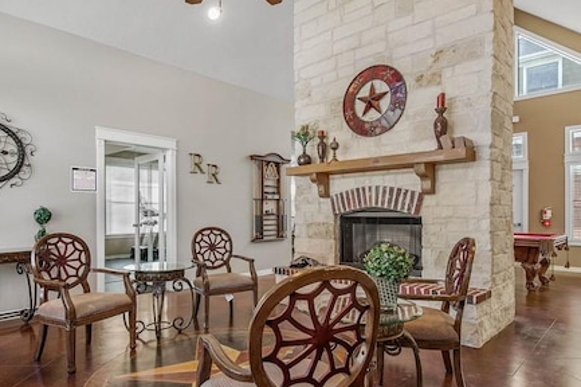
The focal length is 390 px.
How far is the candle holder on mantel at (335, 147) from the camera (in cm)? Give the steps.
Edge pixels: (333, 137), (335, 161)
Physical size ≈ 27.2 cm
Size in the image = √((335 − 333)² + (161 − 137)²) = 24 px
Depth = focal length × physical size ÷ size in the image = 390 × 27.2 ÷ 24 = 442.0 cm
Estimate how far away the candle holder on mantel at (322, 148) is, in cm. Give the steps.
Edge pixels: (322, 129), (322, 162)
Physical size ≈ 37.3 cm
Size in the image = 162 − 129 = 33 px
Depth = focal length × physical size ÷ size in the image = 390 × 37.3 ÷ 33 = 440.8 cm
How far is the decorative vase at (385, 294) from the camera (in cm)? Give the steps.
Edge pixels: (385, 278), (385, 311)
Physical size ≈ 16.8 cm
Size in the image = 311 − 278 = 33 px
Depth = focal length × physical size ÷ size in the image = 390 × 16.8 ÷ 33 = 198.5 cm
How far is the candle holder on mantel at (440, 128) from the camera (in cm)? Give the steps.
Edge pixels: (440, 107), (440, 149)
Physical size ≈ 36.6 cm
Size in the image = 149 − 107 = 42 px
Depth = focal length × physical size ÷ size in the image = 390 × 36.6 ÷ 42 = 339.9 cm
